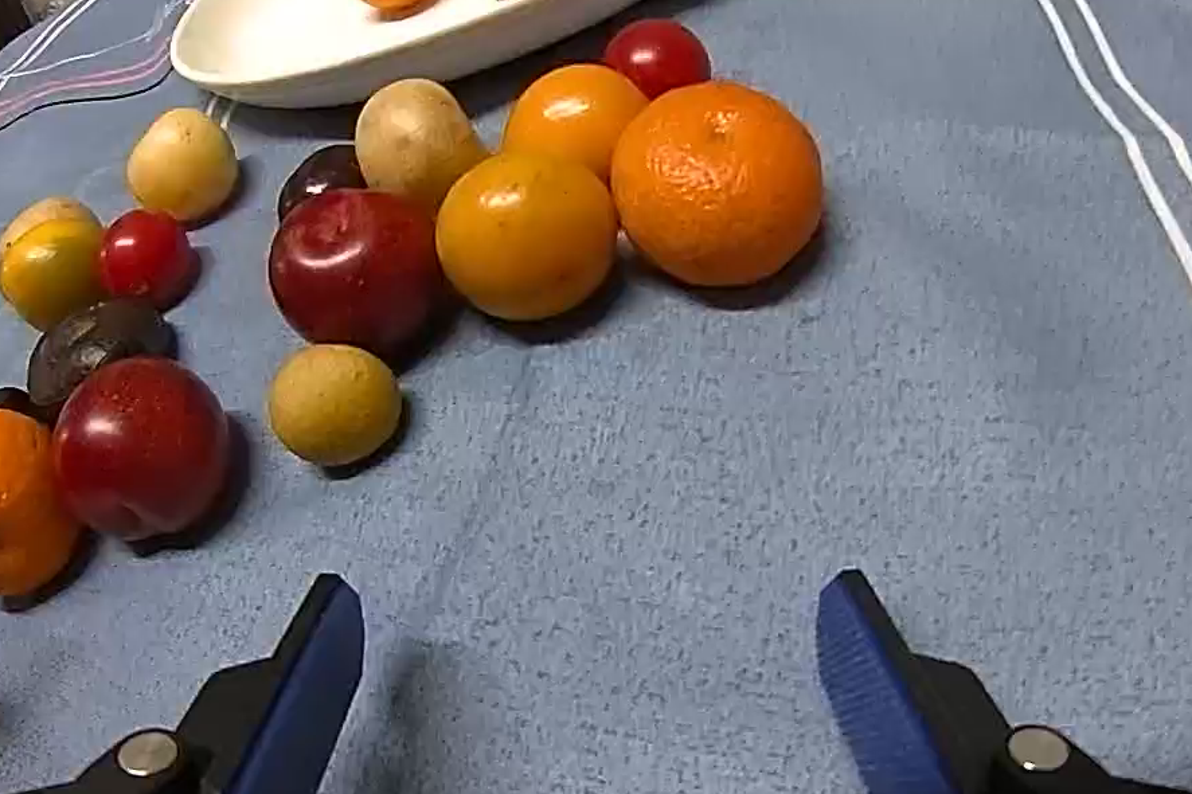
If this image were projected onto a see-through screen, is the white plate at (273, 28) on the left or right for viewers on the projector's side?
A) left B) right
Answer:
A
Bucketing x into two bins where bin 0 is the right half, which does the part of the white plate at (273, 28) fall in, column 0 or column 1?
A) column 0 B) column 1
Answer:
B
